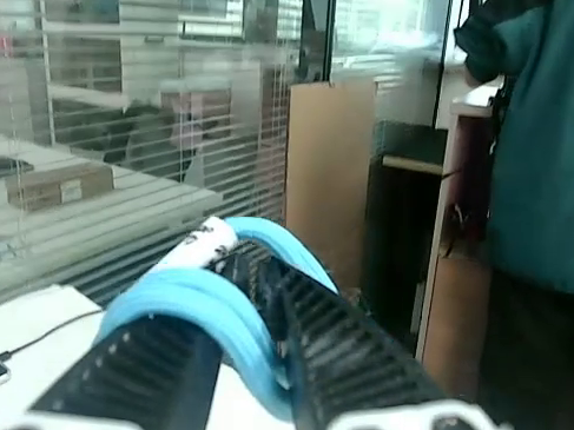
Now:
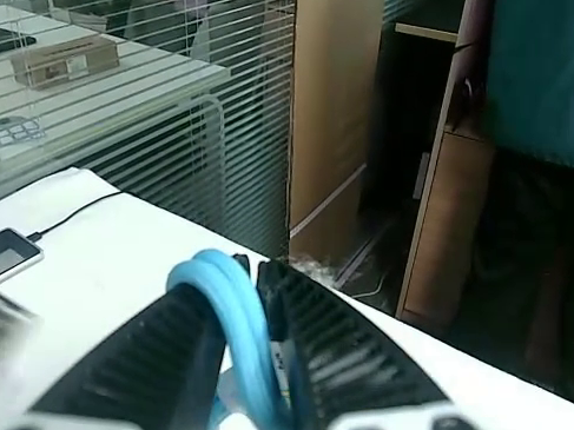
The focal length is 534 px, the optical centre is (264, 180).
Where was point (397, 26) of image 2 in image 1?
[385, 160]
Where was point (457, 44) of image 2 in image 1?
[444, 172]
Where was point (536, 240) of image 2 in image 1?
[545, 373]
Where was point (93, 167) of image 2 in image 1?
[78, 286]
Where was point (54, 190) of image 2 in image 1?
[33, 310]
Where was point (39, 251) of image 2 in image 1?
[6, 371]
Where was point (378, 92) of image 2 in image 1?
[370, 222]
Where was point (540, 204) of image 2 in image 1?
[544, 332]
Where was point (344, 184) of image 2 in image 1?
hidden
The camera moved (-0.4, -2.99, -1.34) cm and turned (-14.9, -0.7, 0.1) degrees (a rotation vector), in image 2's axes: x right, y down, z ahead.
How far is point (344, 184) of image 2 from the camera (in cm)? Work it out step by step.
Same point in image 1: hidden, so can't triangulate
Depth by eye: about 156.2 cm
